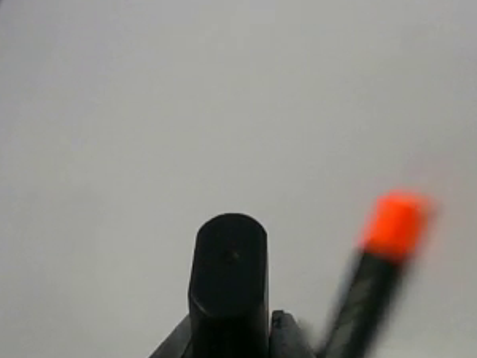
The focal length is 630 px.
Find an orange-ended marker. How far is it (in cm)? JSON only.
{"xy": [399, 221], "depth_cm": 33.5}
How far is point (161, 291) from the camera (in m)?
0.44
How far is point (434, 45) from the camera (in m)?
0.38
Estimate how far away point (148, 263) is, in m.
0.46
